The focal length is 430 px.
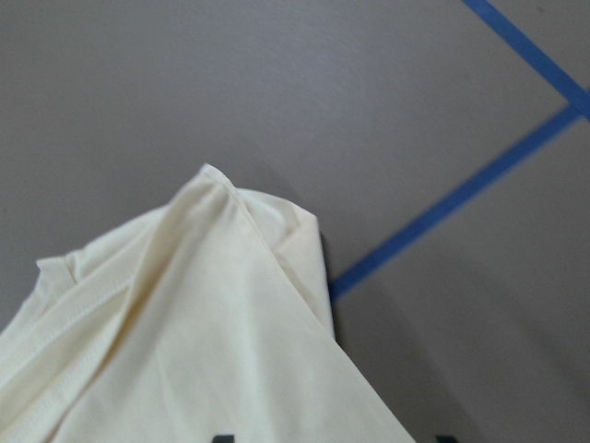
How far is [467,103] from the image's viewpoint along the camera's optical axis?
24.1 centimetres

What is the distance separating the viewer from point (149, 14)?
0.993 feet

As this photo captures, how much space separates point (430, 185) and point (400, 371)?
4.04 inches

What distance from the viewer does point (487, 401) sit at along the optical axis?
21.5 centimetres

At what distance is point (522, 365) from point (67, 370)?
265mm

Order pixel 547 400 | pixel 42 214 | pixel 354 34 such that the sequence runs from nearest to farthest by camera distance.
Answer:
pixel 547 400
pixel 354 34
pixel 42 214

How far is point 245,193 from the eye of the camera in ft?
0.83

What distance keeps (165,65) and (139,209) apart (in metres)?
0.10

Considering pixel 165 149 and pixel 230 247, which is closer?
pixel 230 247

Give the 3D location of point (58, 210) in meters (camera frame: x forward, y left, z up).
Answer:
(0.294, 0.164, 0.006)

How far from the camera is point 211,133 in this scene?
0.27 metres

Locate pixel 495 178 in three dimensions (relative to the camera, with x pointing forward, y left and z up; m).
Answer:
(0.231, -0.108, 0.023)

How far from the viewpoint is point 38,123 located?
311mm

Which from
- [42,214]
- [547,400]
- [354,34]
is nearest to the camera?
[547,400]

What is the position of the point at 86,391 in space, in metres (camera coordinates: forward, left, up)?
(0.262, 0.130, -0.106)

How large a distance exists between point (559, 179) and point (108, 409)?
0.942 ft

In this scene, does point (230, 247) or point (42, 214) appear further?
point (42, 214)

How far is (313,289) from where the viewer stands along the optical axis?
0.782ft

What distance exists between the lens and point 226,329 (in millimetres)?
242

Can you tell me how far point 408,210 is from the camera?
0.784 ft

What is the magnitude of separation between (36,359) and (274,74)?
0.785ft

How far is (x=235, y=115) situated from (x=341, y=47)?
78 millimetres

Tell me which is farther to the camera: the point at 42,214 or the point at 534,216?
the point at 42,214
